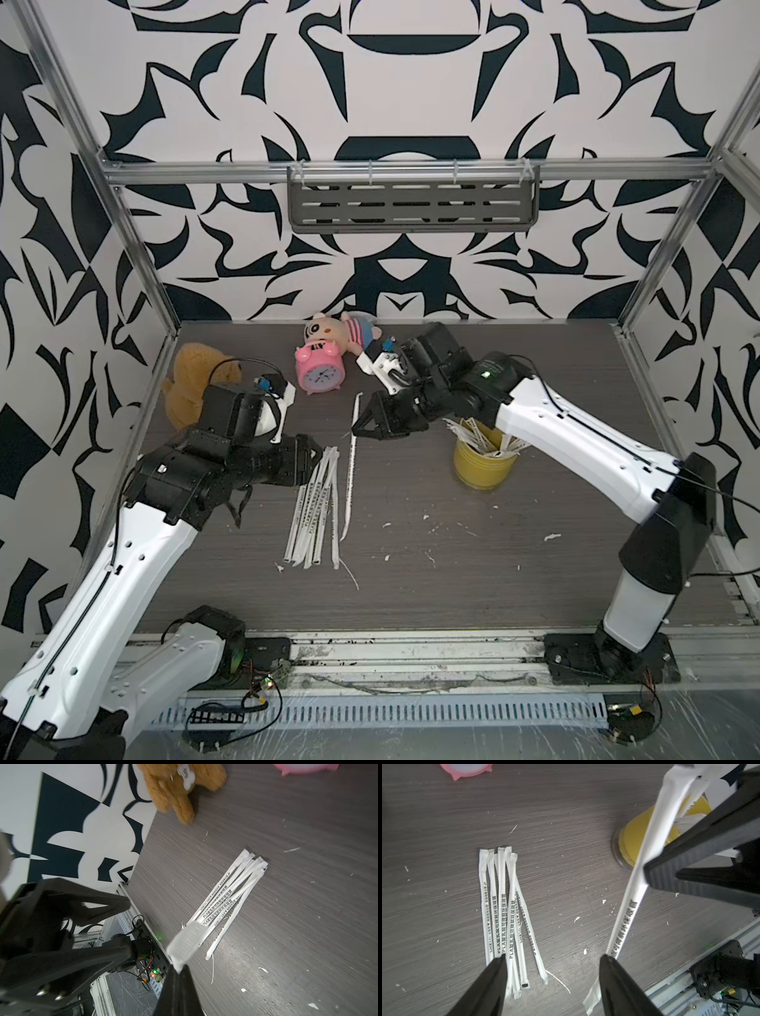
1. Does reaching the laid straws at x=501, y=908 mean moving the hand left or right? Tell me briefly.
Left, as far as I can tell.
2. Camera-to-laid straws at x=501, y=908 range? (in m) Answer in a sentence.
I'd estimate 0.301 metres.
